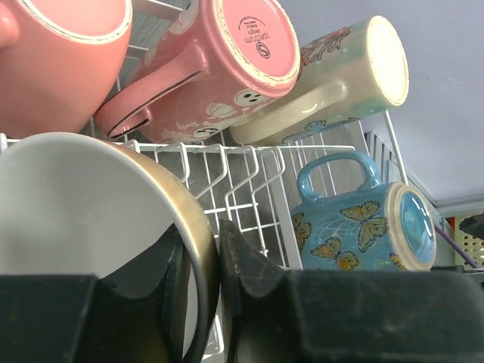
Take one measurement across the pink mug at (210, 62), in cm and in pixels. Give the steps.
Actual size ≈ 14.9 cm
Edges: (100, 126), (288, 19)
Size in pixels = √((288 − 100)² + (126 − 19)²) = 216 px
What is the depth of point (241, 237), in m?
0.110
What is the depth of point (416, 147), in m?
0.641
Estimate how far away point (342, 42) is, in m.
0.255
